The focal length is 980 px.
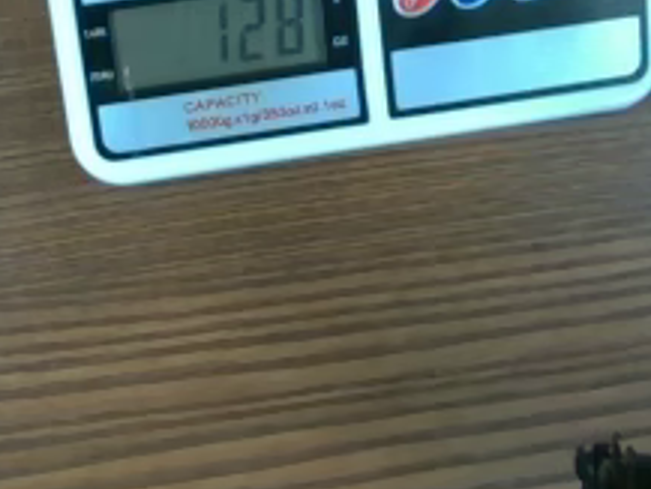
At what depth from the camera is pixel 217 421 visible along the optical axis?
267 mm

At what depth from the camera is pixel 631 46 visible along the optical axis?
25.9 cm

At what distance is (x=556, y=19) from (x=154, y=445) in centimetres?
15.1

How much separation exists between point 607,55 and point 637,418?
0.10 m

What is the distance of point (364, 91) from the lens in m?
0.24

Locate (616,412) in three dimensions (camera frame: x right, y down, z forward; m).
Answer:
(0.078, 0.046, 0.293)

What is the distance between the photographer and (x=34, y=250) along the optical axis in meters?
0.25

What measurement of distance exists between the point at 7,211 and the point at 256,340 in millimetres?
75

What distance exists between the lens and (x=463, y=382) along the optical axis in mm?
281

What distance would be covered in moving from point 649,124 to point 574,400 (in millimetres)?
78

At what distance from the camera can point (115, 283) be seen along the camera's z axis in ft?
0.84

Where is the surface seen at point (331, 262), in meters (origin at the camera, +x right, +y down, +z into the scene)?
(0.000, 0.004, 0.268)

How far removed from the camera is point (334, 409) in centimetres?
27.4

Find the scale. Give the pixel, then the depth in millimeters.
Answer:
(505, 61), 252 millimeters

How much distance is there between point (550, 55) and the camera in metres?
0.25

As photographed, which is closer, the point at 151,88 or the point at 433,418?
the point at 151,88

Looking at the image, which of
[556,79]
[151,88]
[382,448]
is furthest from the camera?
[382,448]
